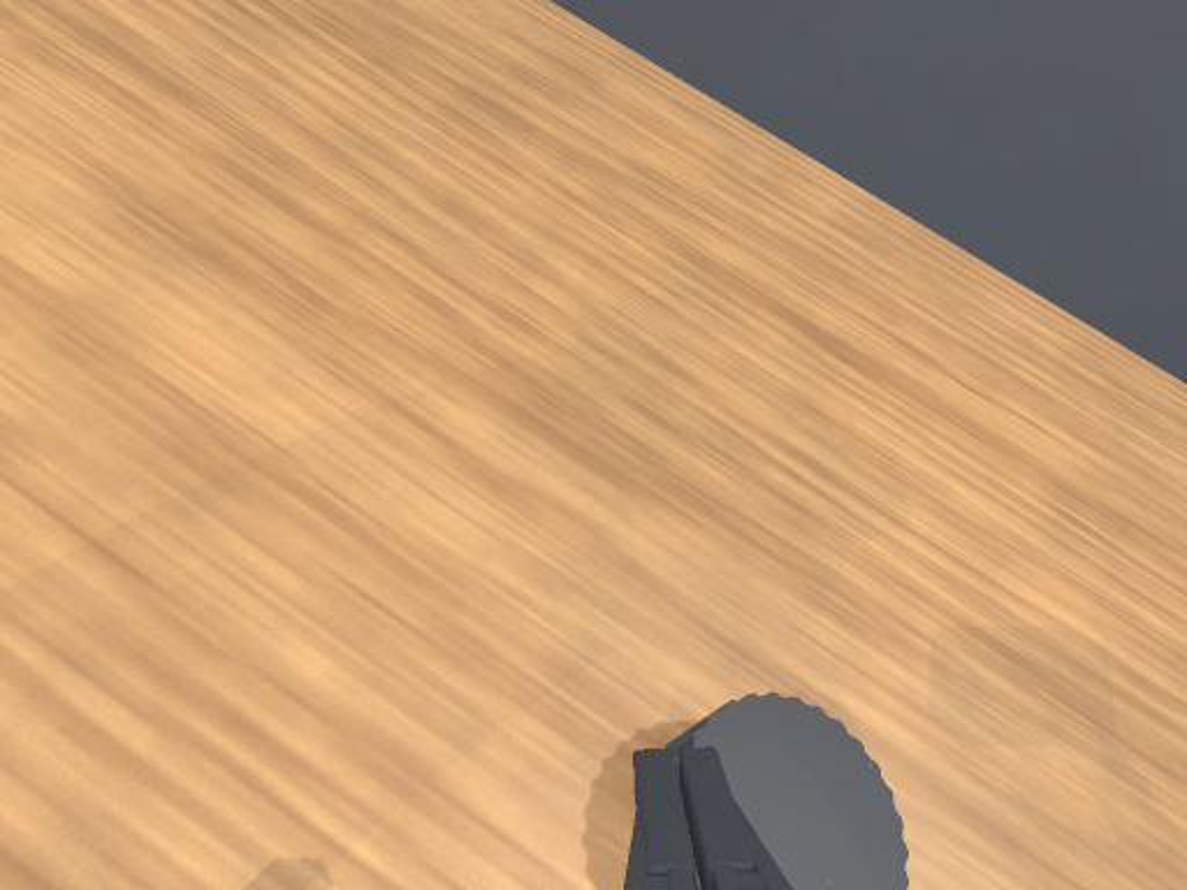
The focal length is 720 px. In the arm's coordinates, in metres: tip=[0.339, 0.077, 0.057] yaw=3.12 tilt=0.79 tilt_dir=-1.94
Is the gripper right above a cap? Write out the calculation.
Cap: pixel (805, 793)
Where the gripper would land if it went straight down: (526, 858)
Error right in the picture ≈ 0.063 m
Error up in the picture ≈ 0.011 m
Picture right, in the arm's axes = (cos(yaw), sin(yaw)) = (cos(3.12), sin(3.12)) = (-1.000, 0.022)
Picture up, in the arm's axes = (-sin(yaw), cos(yaw)) = (-0.022, -1.000)
Move = error right × picture right + error up × picture up = 0.063 × (-1.000, 0.022) + 0.011 × (-0.022, -1.000) = (-0.063, -0.010) m
Goal = tip + move = (0.339, 0.077) + (-0.063, -0.010) = (0.276, 0.067) m
Length of the move = √((-0.063)² + (-0.010)²) = 0.064 m
Lined up (within 0.02 m)? 0.064 ≥ 0.02, so no
